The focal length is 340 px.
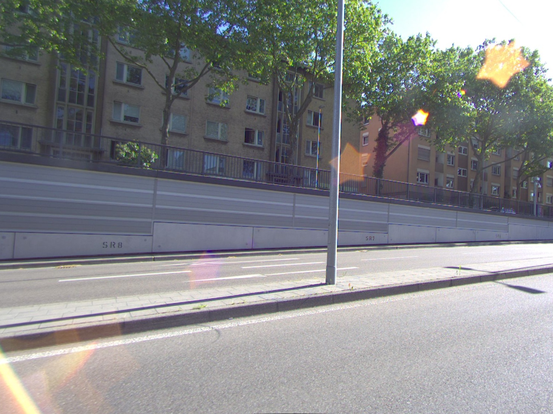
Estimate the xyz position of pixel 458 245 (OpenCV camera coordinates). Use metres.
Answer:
(10.35, 2.07, 18.77)

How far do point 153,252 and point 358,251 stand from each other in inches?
325

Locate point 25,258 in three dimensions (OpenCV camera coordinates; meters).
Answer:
(-7.79, 1.55, 10.97)

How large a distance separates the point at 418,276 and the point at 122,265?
837 centimetres

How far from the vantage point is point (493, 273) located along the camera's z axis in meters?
7.49

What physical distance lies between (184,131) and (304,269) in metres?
21.2

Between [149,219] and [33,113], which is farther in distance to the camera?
[33,113]

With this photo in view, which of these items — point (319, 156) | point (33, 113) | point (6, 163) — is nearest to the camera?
point (6, 163)

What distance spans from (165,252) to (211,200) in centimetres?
262

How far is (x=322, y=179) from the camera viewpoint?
33.2 meters

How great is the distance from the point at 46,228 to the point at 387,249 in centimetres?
1335

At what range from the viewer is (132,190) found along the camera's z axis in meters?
12.6

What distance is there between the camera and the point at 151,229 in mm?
12806

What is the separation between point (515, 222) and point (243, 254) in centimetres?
2213

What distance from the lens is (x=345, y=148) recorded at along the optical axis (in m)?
34.4

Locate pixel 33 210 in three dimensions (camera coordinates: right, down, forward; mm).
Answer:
(-7700, 112, 11226)

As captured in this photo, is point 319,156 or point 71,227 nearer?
point 71,227

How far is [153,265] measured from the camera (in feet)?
34.2

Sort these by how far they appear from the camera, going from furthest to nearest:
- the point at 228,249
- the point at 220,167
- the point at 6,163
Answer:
the point at 220,167 → the point at 228,249 → the point at 6,163

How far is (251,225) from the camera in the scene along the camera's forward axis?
1464cm

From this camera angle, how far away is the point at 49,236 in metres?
11.3

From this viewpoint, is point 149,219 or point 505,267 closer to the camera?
point 505,267

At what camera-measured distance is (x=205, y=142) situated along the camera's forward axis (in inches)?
1099
